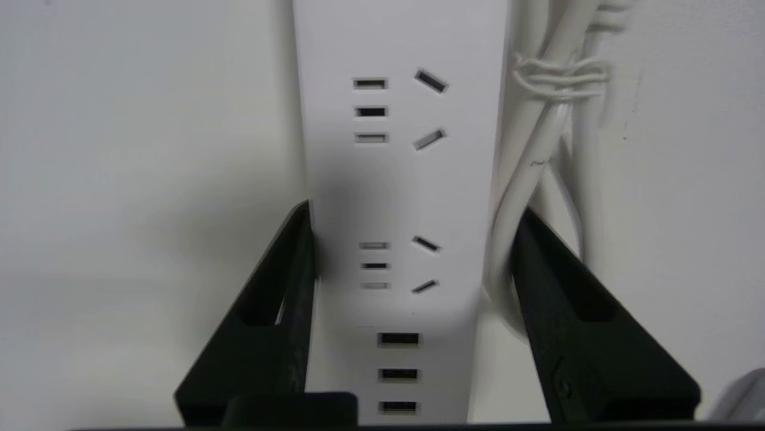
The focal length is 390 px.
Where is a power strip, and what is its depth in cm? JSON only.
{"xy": [402, 57], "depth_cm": 9.3}
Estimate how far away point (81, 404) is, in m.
0.207
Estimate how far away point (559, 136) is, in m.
0.116
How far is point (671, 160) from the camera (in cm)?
12.0
